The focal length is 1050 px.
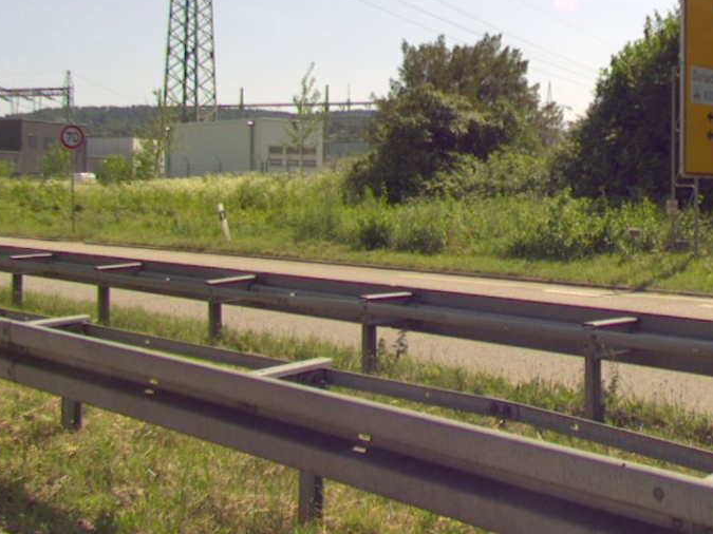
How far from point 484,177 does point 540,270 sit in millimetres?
12584

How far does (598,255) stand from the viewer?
1983cm

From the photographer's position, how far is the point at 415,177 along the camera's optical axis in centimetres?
3315

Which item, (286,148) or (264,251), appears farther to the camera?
(286,148)

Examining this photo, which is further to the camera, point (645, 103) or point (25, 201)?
point (25, 201)

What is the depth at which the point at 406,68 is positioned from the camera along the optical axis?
38803 mm

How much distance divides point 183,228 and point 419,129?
25.9 feet

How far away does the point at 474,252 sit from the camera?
21.8 meters

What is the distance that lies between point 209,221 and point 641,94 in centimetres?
1285

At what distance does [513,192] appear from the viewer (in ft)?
99.7

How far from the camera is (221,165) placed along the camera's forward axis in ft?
162

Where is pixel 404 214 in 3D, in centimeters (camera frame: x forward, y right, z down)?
(2826, 131, -136)

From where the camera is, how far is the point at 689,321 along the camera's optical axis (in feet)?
42.4

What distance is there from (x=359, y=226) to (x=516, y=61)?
1747cm

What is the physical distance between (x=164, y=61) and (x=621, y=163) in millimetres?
46942

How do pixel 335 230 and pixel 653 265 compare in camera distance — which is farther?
pixel 335 230

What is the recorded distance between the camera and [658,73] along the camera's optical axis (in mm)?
27003

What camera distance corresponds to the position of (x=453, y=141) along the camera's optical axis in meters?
34.3

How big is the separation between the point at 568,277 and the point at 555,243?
193 centimetres

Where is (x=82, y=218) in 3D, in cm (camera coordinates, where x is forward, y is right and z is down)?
(3713, -910, -166)

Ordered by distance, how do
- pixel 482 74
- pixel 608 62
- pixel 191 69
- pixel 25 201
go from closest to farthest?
1. pixel 608 62
2. pixel 482 74
3. pixel 25 201
4. pixel 191 69

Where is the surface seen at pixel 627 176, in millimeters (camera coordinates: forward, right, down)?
(28204, 7480, -2397)

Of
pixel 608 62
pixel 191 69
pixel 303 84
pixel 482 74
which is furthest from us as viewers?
pixel 191 69
